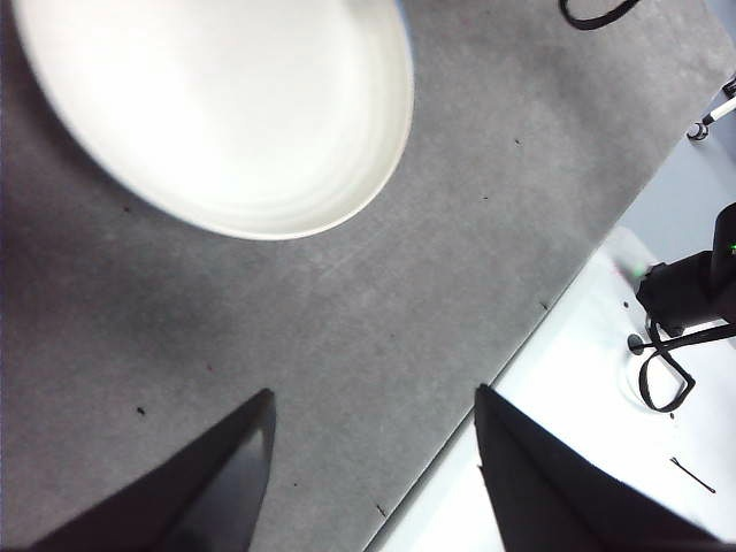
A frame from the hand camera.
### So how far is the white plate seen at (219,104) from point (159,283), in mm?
117

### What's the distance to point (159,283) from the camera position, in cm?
31.5

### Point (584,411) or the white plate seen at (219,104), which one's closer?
white plate seen at (219,104)

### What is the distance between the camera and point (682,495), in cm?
44.4

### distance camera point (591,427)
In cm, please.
42.4

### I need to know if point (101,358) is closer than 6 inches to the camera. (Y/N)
N.

